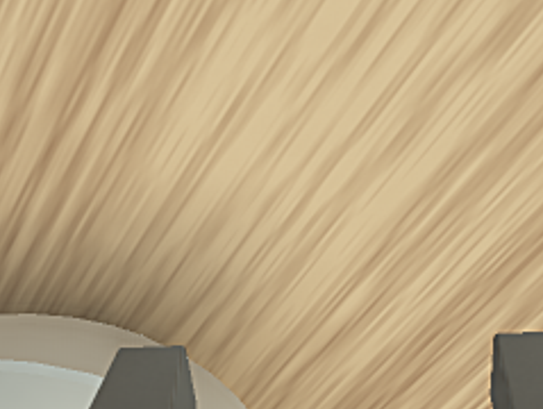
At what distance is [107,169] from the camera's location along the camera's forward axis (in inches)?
6.98

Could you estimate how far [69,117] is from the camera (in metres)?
0.171

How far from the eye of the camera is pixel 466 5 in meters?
0.149

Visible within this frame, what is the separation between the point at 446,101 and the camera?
16.0cm

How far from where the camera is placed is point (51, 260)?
0.193 m

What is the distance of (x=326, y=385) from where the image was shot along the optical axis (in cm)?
20.8

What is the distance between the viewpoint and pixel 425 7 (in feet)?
0.491
